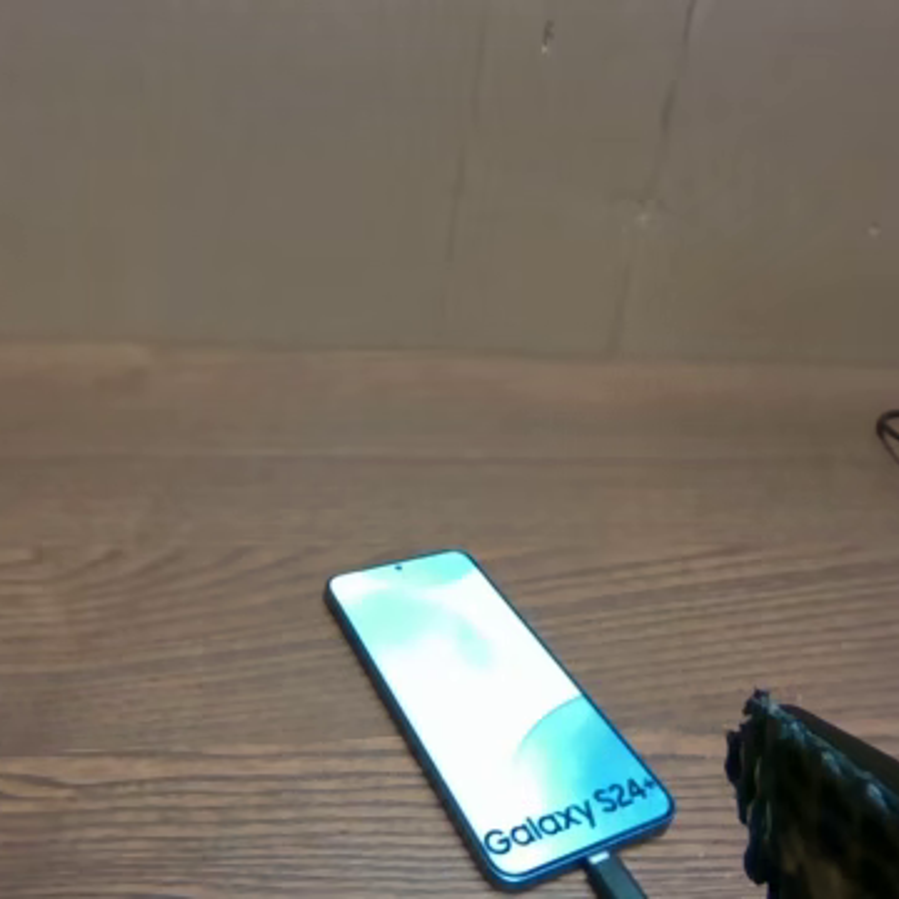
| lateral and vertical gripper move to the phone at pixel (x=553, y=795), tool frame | 7 cm right, 16 cm down |
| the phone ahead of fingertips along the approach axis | 13 cm |
